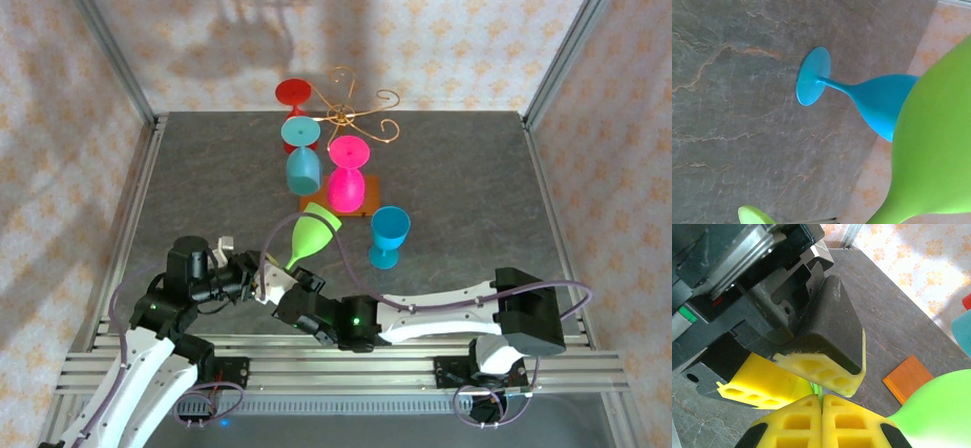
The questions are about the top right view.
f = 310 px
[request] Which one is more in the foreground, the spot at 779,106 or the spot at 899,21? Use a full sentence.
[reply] The spot at 779,106 and the spot at 899,21 differ in depth, and the closer of them is the spot at 779,106.
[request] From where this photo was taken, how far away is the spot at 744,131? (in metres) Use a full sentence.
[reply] From the viewpoint of this photo, the spot at 744,131 is 0.305 meters away.
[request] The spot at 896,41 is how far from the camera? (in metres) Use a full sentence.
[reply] The distance between the camera and the spot at 896,41 comes out to 0.643 meters.
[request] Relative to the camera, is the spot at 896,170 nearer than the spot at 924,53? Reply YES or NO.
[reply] YES
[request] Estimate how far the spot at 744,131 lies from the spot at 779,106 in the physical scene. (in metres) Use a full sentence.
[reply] The Euclidean distance from the spot at 779,106 to the spot at 744,131 measures 0.054 meters.
